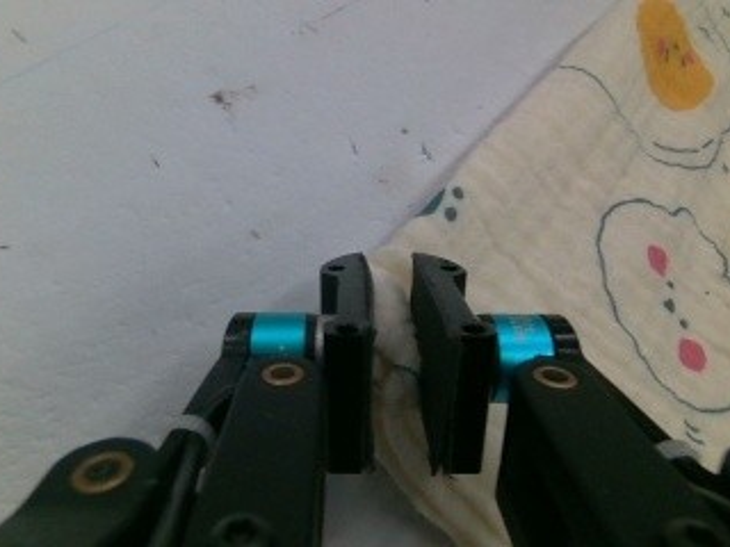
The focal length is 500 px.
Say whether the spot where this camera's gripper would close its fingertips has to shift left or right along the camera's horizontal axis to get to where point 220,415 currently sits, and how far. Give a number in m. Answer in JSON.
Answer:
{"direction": "left", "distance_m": 0.024}

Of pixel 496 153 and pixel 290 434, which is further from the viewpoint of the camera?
pixel 496 153

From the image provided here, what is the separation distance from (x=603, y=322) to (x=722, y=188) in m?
0.089

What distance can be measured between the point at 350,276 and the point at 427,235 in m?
0.030

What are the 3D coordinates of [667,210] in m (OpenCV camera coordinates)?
(0.086, -0.018, 0.144)

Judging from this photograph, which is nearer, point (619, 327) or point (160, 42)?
point (619, 327)

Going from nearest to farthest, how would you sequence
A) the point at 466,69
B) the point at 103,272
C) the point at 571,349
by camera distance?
the point at 571,349
the point at 103,272
the point at 466,69

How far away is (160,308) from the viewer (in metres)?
0.108

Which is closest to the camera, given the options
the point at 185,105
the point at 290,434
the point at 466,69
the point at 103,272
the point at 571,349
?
the point at 290,434

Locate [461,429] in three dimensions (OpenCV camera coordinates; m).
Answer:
(0.015, 0.024, 0.078)

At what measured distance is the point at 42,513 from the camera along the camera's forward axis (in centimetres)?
4.7

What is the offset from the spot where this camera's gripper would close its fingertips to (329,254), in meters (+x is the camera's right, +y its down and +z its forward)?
(-0.013, -0.012, 0.009)

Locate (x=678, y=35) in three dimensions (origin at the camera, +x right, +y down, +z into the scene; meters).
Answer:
(0.116, -0.089, 0.188)

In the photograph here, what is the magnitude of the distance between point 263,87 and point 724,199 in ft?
0.481

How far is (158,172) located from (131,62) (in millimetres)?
39

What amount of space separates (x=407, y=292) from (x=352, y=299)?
22mm

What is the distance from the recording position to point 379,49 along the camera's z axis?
158 millimetres

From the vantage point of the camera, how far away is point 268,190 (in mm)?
127

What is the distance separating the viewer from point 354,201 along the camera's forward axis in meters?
0.131

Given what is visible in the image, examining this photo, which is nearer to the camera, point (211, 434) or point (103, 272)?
point (211, 434)

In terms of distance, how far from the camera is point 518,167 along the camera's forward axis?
134mm

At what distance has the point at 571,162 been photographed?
0.470 ft

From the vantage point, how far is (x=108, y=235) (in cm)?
11.2

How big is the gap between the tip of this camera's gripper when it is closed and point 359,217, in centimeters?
2.7

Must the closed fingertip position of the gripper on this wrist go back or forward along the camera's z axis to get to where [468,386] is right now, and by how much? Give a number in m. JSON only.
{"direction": "back", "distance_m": 0.038}

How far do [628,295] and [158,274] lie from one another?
0.356 ft

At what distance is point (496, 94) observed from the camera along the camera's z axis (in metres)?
0.160
